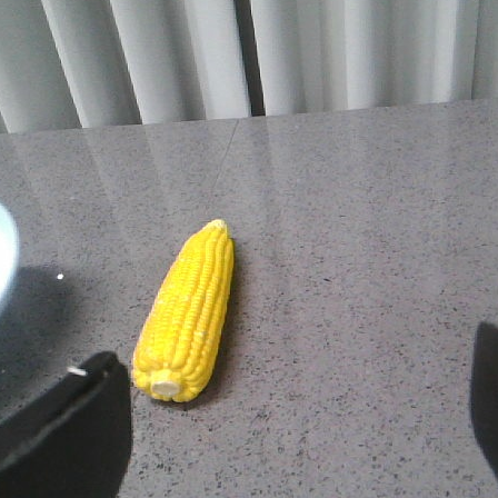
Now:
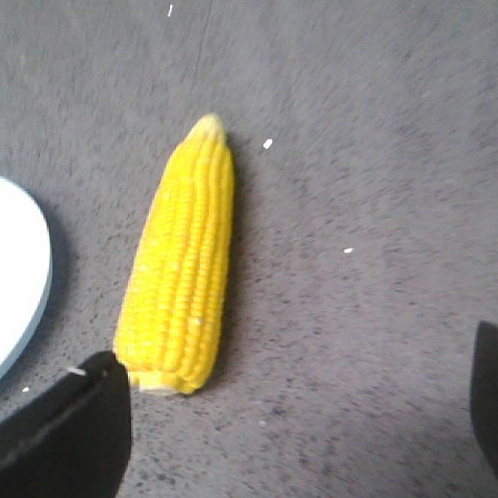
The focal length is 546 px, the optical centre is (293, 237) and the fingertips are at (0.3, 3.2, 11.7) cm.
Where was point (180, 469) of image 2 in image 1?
[176, 460]
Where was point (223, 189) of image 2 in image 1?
[226, 259]
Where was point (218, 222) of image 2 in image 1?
[221, 278]
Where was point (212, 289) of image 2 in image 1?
[213, 318]
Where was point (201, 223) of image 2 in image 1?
[208, 275]
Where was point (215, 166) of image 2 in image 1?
[220, 244]
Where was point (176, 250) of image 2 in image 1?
[188, 289]
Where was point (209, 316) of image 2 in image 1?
[210, 334]
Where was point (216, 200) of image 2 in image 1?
[220, 264]
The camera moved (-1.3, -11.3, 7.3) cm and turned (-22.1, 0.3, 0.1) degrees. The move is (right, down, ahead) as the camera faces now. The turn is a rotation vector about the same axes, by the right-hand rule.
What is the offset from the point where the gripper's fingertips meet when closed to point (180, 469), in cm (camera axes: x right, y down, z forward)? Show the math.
Match in image 1: (176, 460)
Lens distortion: small
With the camera's turn undone = (176, 460) rotated by (22.1, -0.3, -0.1) degrees = (182, 238)
Shift in y = 238 - 469 = -231 px
Pixels from centre = 238 - 237 = 1 px
Depth = (focal length * move down - pixels from centre * move ahead) / shift = (546 * (-11.3) - 1 * 7.3) / (-231) = (-6169.8 - 7.3) / (-231) = -6177.1 / (-231) = 26.7 cm
Right of the camera = (x - centre x) * depth / focal length = (180 - 293) * 26.7 / 546 = -5.5 cm
Down from the camera = (y - centre y) * depth / focal length = (469 - 237) * 26.7 / 546 = 11.3 cm
From the fingertips = (right, down, depth) - fingertips = (-5.5, 11.3, 26.7) - (0.3, 3.2, 11.7) = (-5.8, 8.1, 15.0) cm
Is that point where the fingertips would close? no
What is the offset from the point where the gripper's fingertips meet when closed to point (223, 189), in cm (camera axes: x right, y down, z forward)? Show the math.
Match in image 1: (226, 259)
Lens distortion: small
With the camera's turn undone = (226, 259) rotated by (22.1, -0.3, -0.1) degrees = (219, 41)
Shift in y = 41 - 189 = -148 px
Pixels from centre = 41 - 237 = -196 px
Depth = (focal length * move down - pixels from centre * move ahead) / shift = (546 * (-11.3) - (-196) * 7.3) / (-148) = (-6169.8 - (-1430.8)) / (-148) = -4739 / (-148) = 32.0 cm
Right of the camera = (x - centre x) * depth / focal length = (223 - 293) * 32.0 / 546 = -4.1 cm
Down from the camera = (y - centre y) * depth / focal length = (189 - 237) * 32.0 / 546 = -2.8 cm
From the fingertips = (right, down, depth) - fingertips = (-4.1, -2.8, 32.0) - (0.3, 3.2, 11.7) = (-4.4, -6.0, 20.3) cm
Is that point where the fingertips would close? no
